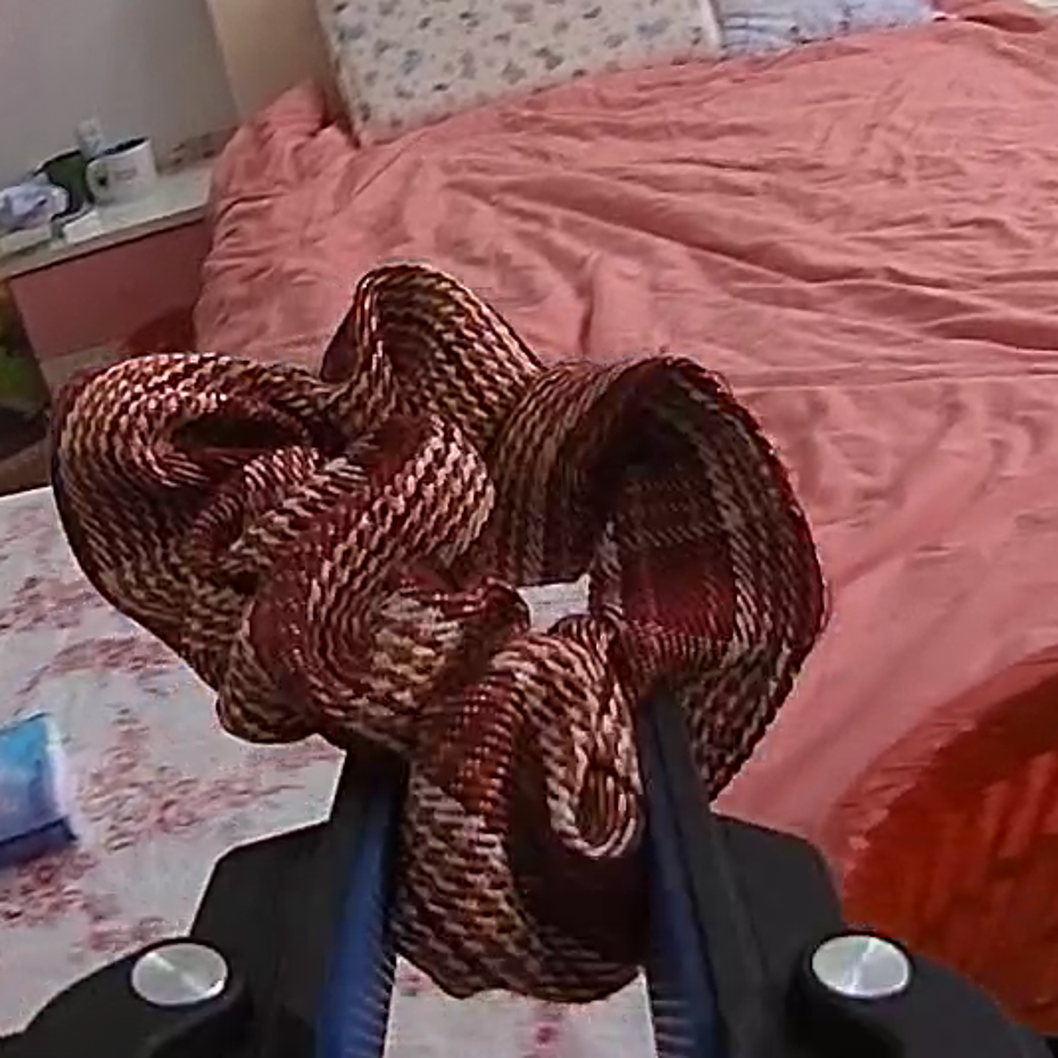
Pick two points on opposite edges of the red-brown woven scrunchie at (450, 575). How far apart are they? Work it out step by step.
Real size: about 5.6 cm
Opposite edges: (284, 741), (721, 378)
Apparent size = sqrt((721 - 284)^2 + (741 - 378)^2) = 568 px
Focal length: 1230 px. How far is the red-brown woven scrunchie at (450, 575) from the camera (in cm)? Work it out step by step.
Distance from the camera = focal length * real size / apparent size = 1230 * 5.6 / 568 = 12.1 cm
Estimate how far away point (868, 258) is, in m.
1.280
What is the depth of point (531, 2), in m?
2.049
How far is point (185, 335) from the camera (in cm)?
204.6
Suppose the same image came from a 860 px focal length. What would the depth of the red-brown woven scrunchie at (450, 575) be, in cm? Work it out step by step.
Distance from the camera = focal length * real size / apparent size = 860 * 5.6 / 568 = 8.5 cm
